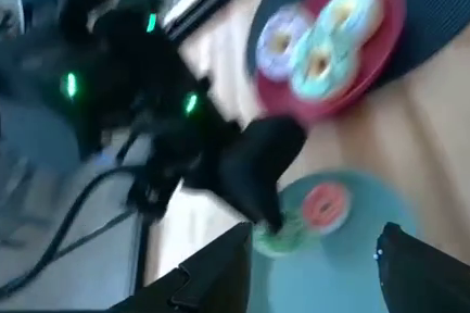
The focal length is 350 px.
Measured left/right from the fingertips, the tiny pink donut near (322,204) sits 22 mm to the right.
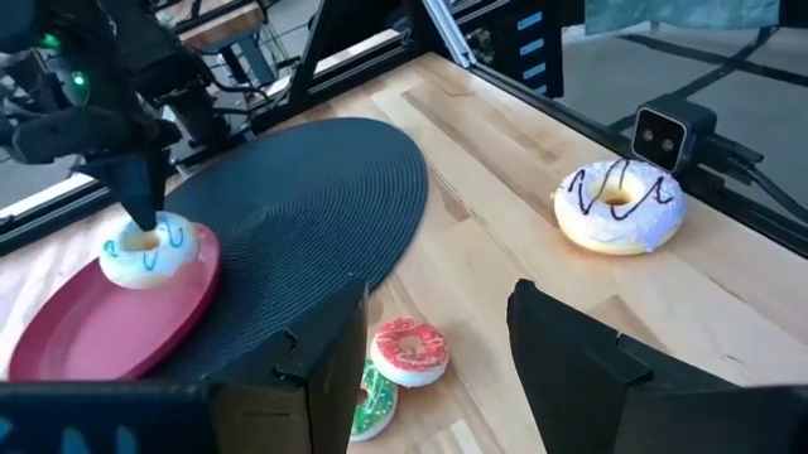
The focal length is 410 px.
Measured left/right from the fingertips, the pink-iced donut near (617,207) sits 135 mm to the right.
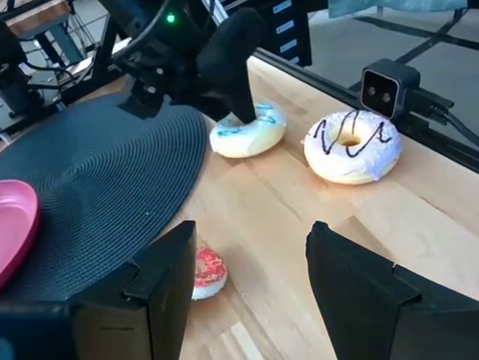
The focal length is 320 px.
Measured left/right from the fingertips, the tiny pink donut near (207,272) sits 26 mm to the left.
